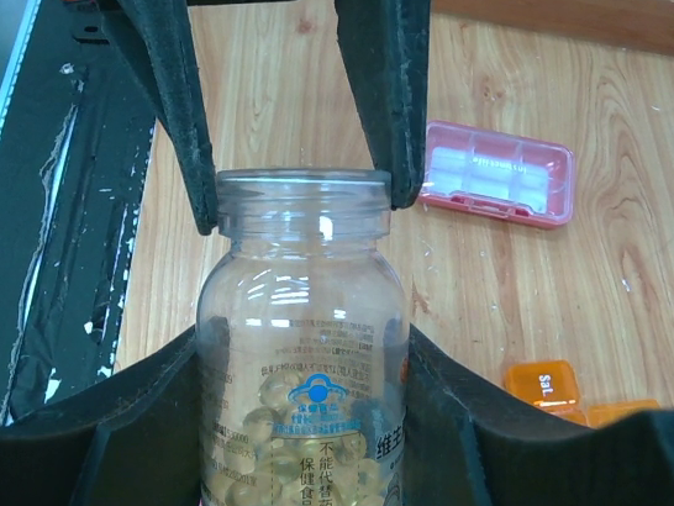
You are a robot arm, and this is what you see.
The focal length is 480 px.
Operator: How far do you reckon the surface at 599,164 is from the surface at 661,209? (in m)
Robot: 0.056 m
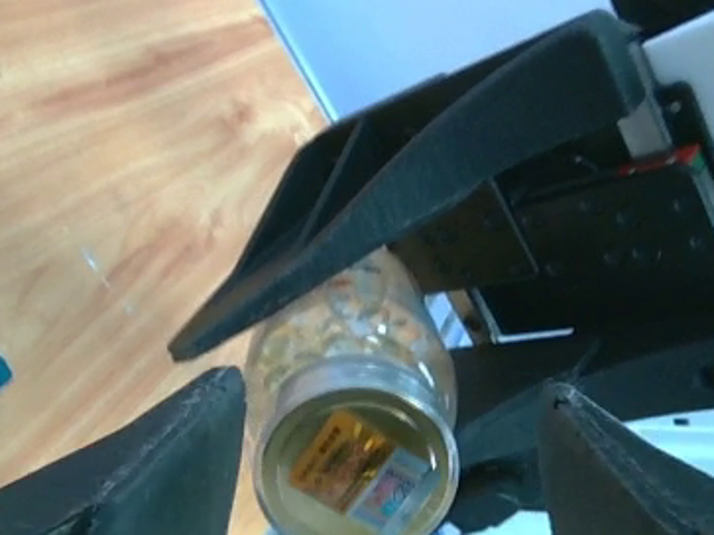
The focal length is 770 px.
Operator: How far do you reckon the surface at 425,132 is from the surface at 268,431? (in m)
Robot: 0.073 m
